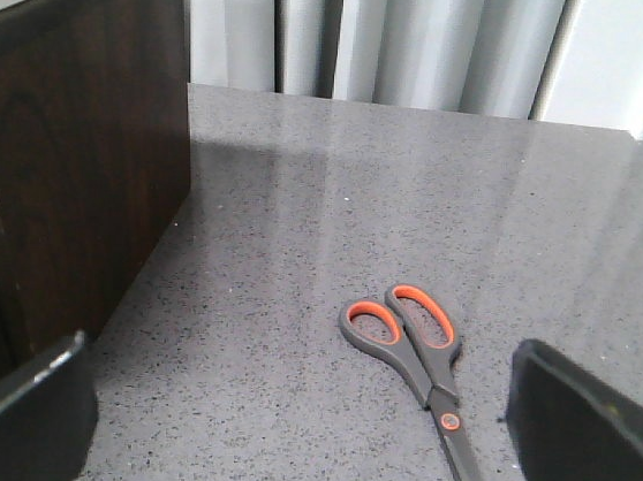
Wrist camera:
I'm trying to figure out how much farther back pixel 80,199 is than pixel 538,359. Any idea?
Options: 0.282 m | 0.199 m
0.199 m
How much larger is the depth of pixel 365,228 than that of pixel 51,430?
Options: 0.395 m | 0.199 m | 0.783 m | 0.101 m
0.395 m
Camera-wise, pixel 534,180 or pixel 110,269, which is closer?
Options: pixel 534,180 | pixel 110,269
pixel 110,269
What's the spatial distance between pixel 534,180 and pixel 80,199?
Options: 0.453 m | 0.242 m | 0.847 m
0.453 m
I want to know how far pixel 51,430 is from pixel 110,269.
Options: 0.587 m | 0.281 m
0.281 m
